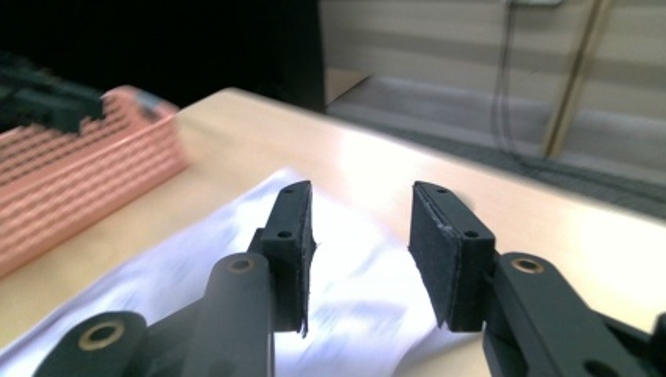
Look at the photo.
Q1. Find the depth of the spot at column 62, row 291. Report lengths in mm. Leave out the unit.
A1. 355

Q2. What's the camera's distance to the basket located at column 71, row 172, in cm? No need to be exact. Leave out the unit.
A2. 39

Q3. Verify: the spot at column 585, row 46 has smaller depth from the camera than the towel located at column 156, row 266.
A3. Nope.

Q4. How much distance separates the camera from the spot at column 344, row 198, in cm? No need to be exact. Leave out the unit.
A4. 40

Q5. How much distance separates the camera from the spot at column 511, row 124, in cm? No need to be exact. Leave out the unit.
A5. 151

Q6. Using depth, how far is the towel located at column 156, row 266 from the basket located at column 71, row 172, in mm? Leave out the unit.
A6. 158

